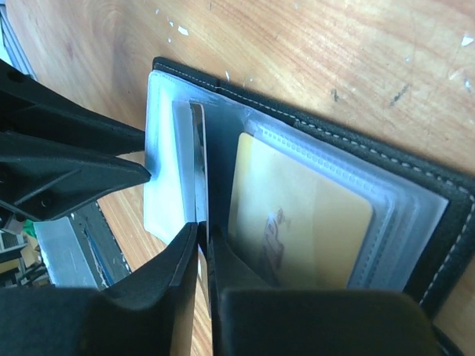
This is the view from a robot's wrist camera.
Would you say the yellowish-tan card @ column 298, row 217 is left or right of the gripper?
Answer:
right
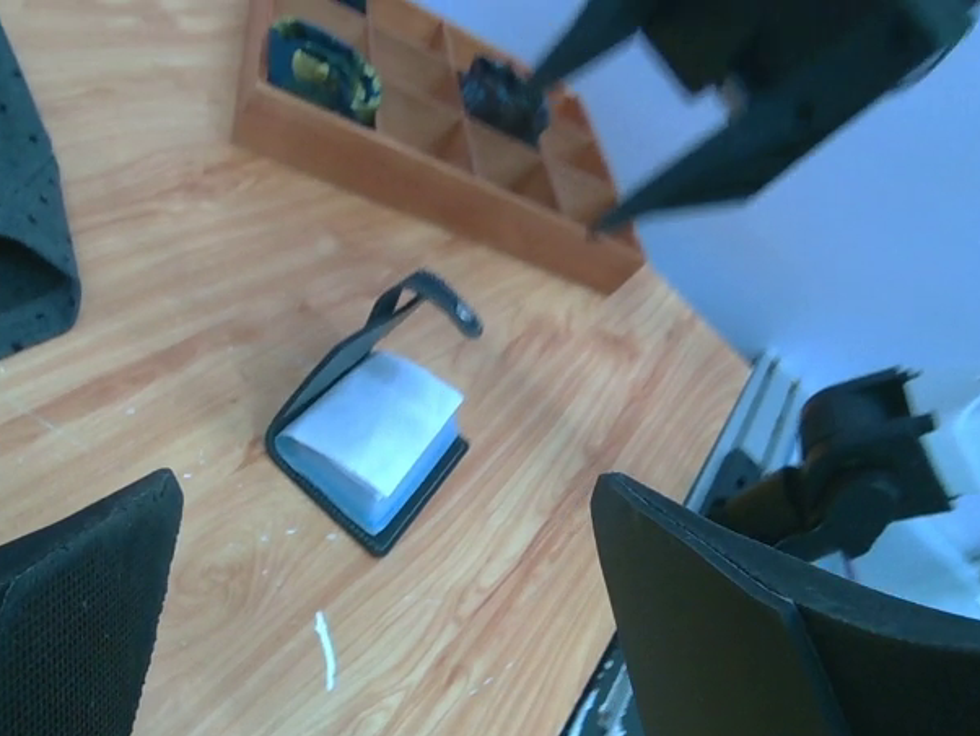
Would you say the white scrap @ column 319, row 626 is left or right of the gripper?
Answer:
left
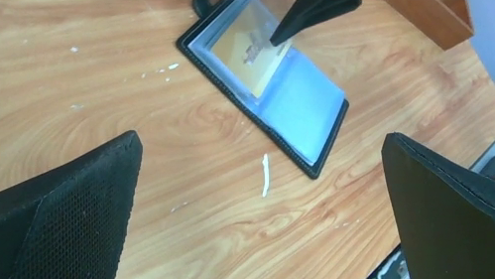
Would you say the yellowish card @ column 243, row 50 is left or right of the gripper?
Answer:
left
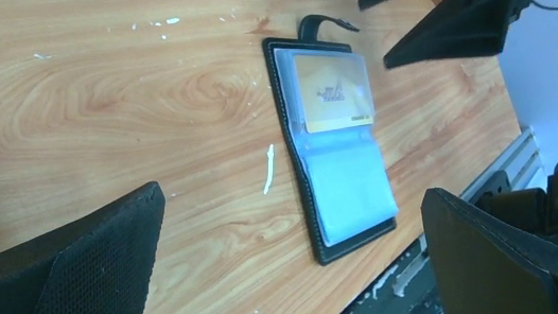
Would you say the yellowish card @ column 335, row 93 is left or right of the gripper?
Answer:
right
